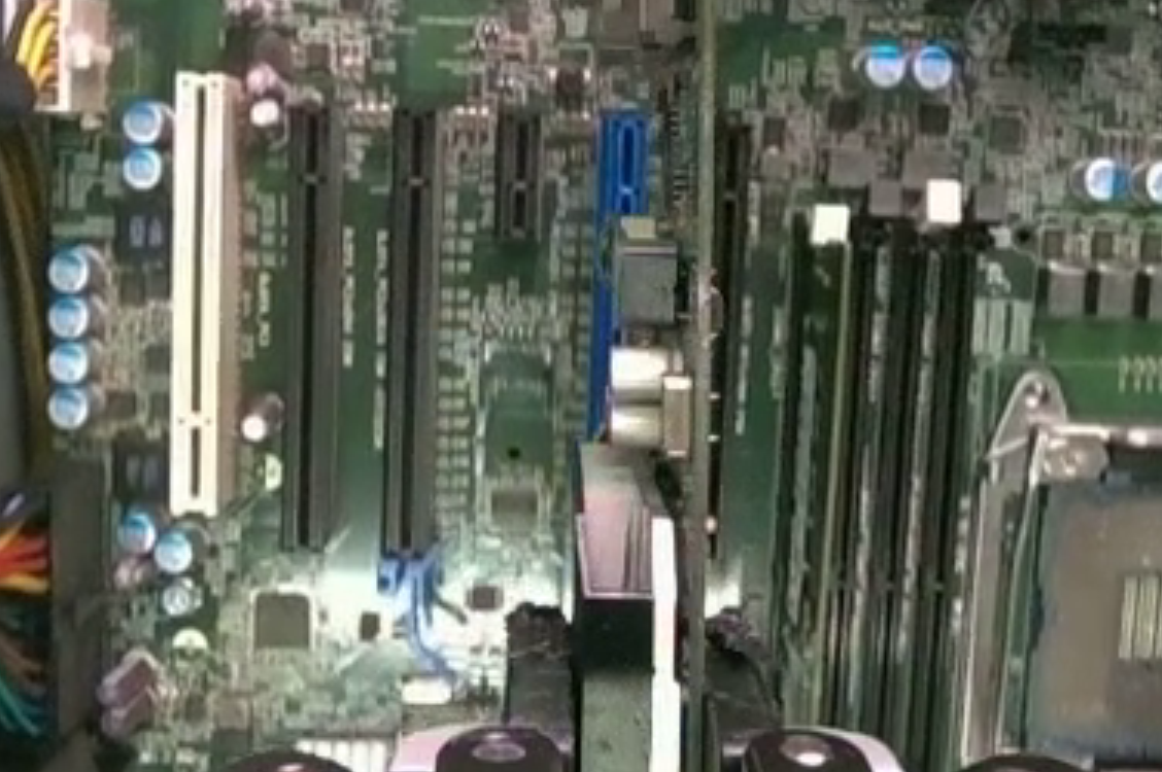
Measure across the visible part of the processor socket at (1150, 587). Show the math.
Physical size ≈ 7.3 cm
Endpoints: (1142, 760), (1158, 424)
Size in the image = sqrt((1158 - 1142)^2 + (760 - 424)^2) = 336 px
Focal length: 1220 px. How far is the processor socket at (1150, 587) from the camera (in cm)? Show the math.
Depth = focal length * physical size / size in the image = 1220 * 7.3 / 336 = 26.5 cm
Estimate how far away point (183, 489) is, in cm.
23.8
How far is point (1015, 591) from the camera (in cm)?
25.4
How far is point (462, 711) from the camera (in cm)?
25.4
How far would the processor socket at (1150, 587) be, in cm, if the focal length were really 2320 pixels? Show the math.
Depth = focal length * physical size / size in the image = 2320 * 7.3 / 336 = 50.4 cm
